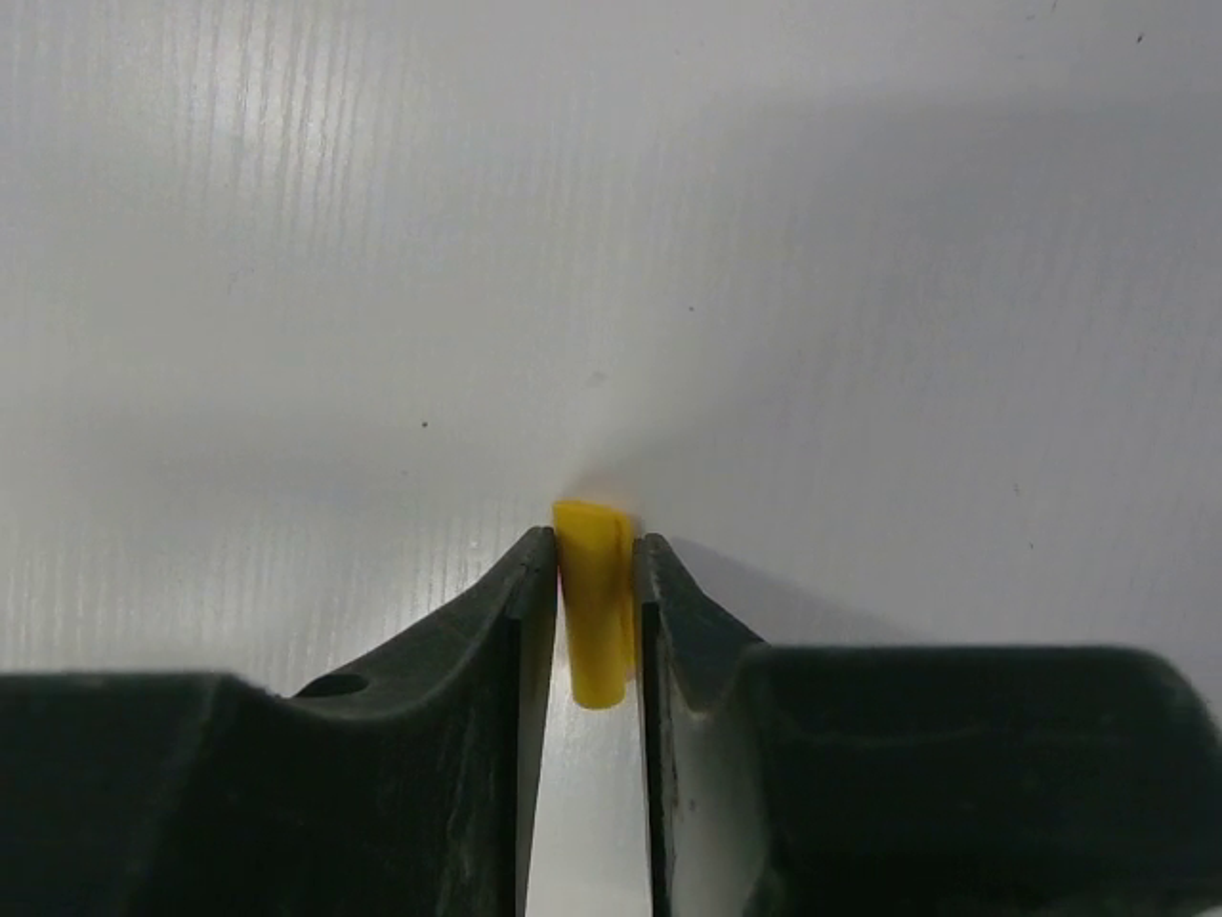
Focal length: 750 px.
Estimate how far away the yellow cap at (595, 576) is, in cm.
15.6
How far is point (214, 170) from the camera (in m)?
0.153
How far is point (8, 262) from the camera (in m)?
0.163
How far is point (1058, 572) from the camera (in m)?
0.142
